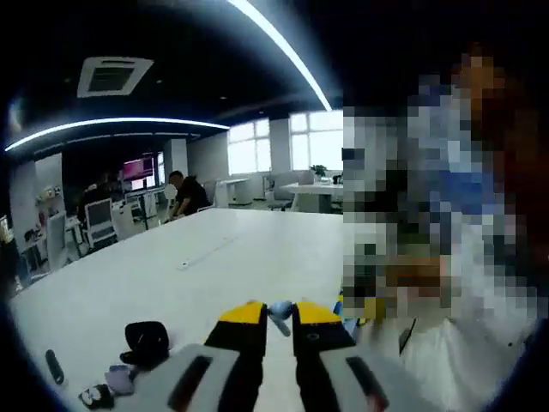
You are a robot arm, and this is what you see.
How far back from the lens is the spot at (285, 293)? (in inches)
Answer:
15.0 inches from the camera.
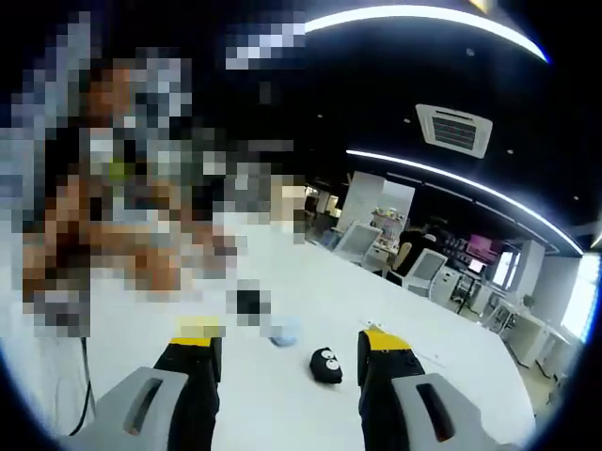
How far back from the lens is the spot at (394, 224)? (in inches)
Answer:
140.6 inches from the camera.
